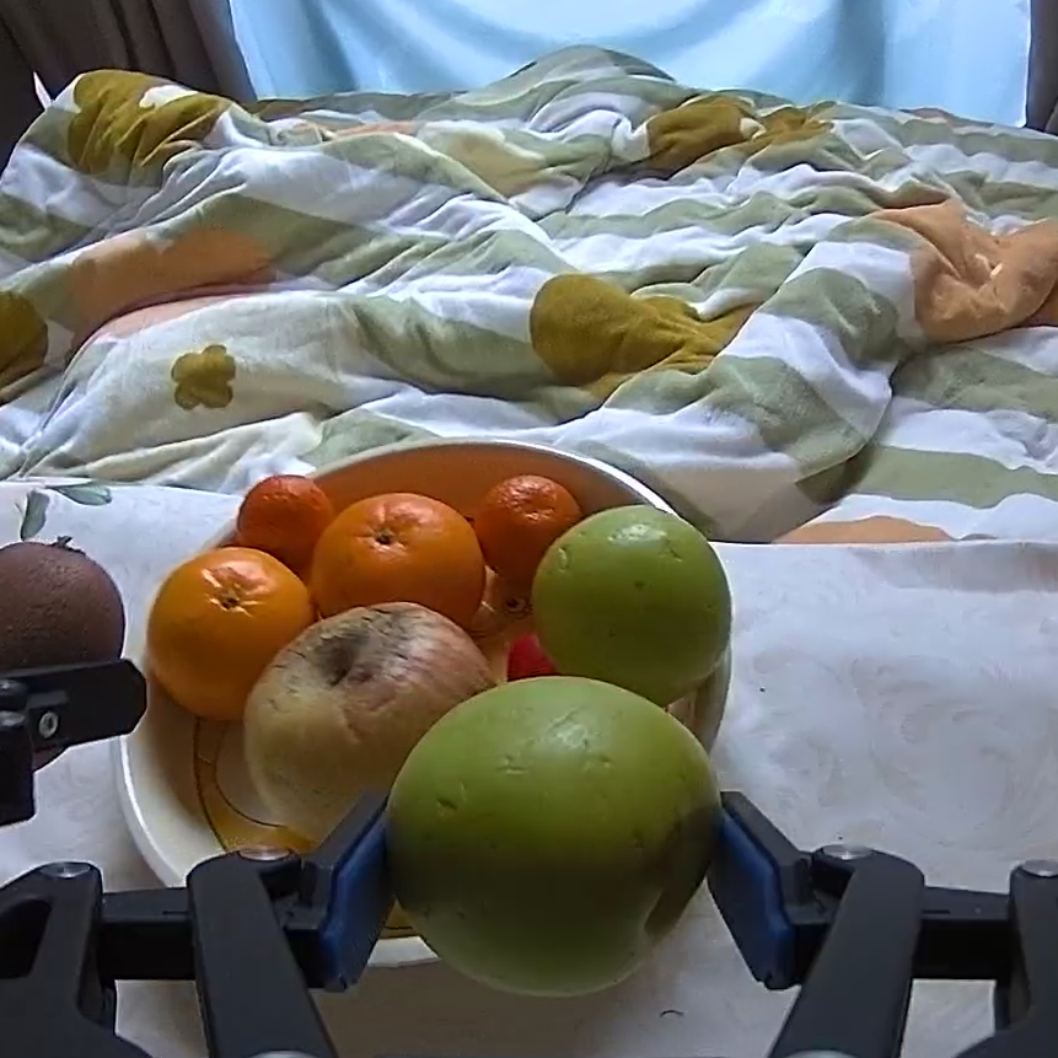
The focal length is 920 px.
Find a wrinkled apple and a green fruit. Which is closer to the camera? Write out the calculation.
Wrinkled apple: pixel (340, 705), depth ≈ 22.2 cm
Green fruit: pixel (552, 816), depth ≈ 11.2 cm
Depths: 11.2 < 22.2
Closer to the camera: green fruit
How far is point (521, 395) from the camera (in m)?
0.701
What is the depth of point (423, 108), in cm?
118.2
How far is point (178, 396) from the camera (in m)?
0.736
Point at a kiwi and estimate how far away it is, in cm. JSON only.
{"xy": [33, 606], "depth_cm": 19.0}
